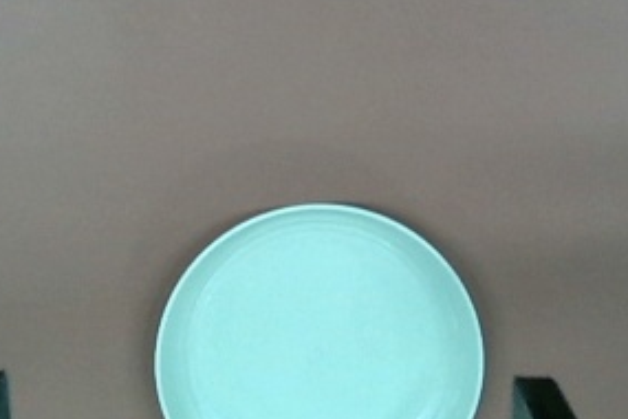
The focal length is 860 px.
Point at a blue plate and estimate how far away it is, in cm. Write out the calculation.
Location: (316, 367)
Opposite edges: (155, 363), (481, 363)
Size in pixels = 481 - 155 = 326 px
Physical size ≈ 19.9 cm
Distance from the camera = focal length × physical size / size in pixels = 860 × 19.9 / 326 = 52.5 cm
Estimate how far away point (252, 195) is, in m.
0.53
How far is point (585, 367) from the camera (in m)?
0.54
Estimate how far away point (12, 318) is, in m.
0.53
